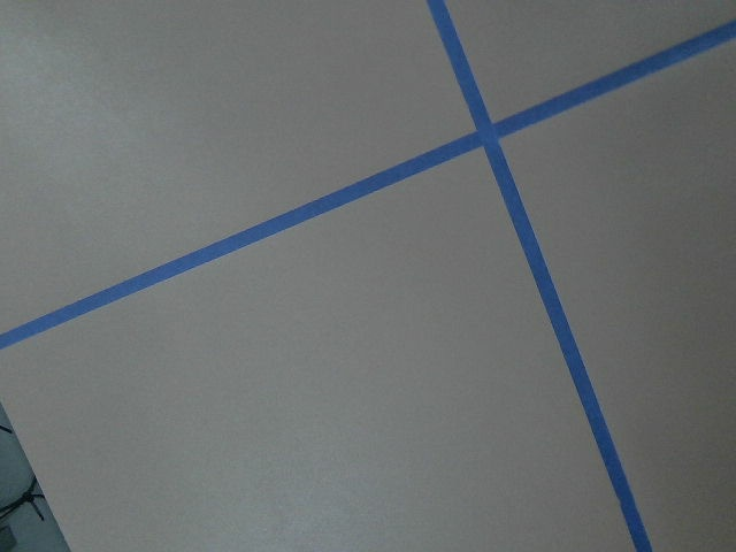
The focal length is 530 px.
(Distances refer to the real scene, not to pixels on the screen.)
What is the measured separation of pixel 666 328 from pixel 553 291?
74 millimetres

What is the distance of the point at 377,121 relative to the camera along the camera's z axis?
339 mm

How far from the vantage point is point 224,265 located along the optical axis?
0.36 m

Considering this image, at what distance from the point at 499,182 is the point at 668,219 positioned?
10.5 cm

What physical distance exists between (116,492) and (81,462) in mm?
34

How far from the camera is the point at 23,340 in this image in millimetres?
386

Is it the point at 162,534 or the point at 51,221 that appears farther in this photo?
the point at 162,534

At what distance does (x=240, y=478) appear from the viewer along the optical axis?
0.38 metres

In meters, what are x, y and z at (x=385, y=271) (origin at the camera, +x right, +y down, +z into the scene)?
(0.011, -0.005, 0.351)

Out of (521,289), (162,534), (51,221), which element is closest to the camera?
(521,289)

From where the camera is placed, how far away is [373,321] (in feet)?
1.17

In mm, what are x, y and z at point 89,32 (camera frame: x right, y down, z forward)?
(-183, -162, 350)

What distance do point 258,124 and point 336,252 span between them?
0.10 m

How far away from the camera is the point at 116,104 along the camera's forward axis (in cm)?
35.5

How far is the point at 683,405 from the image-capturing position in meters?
0.34

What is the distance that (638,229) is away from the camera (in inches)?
13.03

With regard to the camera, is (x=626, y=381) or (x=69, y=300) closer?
(x=626, y=381)

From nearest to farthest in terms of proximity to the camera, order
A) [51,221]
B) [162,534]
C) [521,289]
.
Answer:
[521,289] → [51,221] → [162,534]

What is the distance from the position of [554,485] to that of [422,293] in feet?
0.51

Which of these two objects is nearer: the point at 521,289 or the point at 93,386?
the point at 521,289

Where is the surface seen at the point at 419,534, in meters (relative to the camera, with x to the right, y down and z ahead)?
(0.035, 0.178, 0.372)

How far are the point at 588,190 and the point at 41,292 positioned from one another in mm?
376

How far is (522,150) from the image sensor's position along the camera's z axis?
0.33 metres
